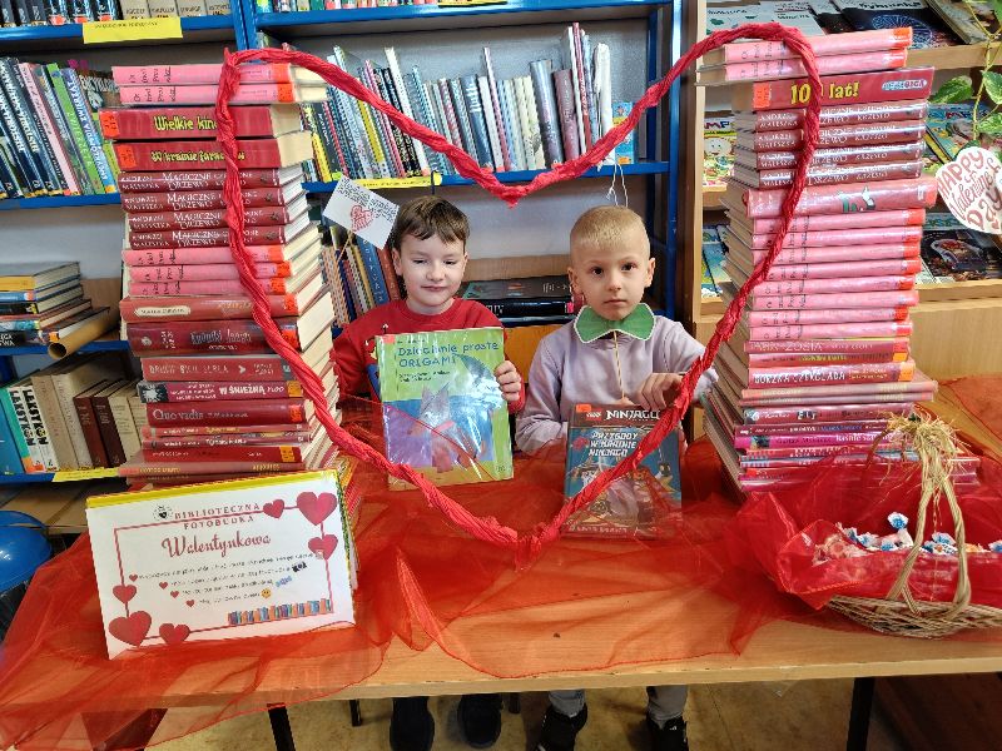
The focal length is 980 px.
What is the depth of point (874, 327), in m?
1.193
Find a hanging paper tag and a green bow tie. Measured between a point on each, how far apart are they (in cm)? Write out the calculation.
Hanging paper tag: pixel (132, 30), depth ≈ 186.7 cm
Green bow tie: pixel (605, 327), depth ≈ 144.3 cm
Offset across the image ≈ 103.4 cm
Depth offset = 186.7 - 144.3 = 42.4 cm
Distance = √(offset across the image² + depth offset²) = √(103.4² + 42.4²) = 111.8 cm
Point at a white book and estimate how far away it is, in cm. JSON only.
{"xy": [406, 107], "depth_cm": 207.3}
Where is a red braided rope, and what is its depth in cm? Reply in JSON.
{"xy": [506, 194], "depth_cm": 112.0}
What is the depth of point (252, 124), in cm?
109.3
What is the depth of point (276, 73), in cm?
108.1
